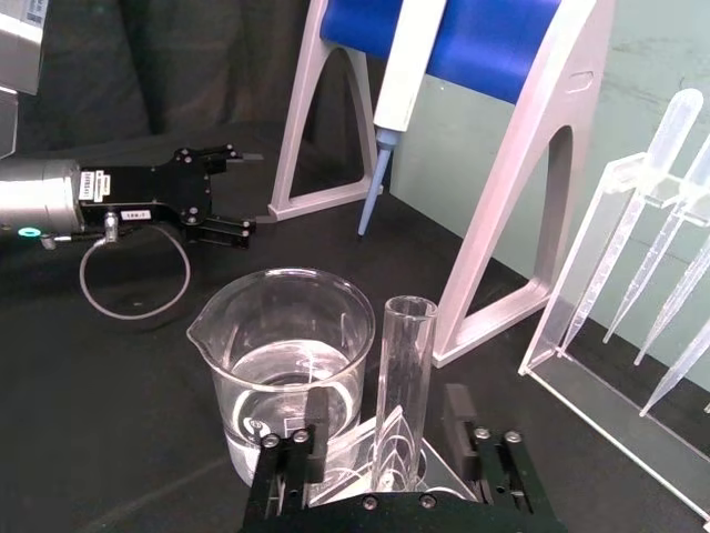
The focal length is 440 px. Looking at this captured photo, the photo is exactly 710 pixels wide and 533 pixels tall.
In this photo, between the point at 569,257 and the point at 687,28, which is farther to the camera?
the point at 687,28

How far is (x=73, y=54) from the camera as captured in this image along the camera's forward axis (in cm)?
61.7

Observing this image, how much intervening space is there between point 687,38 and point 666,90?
2.36 inches

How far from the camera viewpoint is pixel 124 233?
37.5cm

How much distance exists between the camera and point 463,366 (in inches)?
14.80

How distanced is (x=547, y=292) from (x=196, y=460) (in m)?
0.348

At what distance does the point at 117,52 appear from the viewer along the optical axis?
64.3 centimetres

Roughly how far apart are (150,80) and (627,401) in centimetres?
76.8

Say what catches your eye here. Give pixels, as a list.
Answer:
- test tube (406, 366)

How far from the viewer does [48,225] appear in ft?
1.066

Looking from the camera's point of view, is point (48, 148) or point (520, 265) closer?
point (48, 148)

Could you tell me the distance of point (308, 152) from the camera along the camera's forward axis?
721 mm

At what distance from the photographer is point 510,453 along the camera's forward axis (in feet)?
0.434

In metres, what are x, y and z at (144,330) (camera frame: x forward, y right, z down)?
(0.386, -0.186, 0.056)

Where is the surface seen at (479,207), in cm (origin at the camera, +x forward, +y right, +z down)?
(31.4, 9.0, -4.3)

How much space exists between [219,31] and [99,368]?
0.600m

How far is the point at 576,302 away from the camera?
12.79 inches

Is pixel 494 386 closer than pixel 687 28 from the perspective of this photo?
Yes
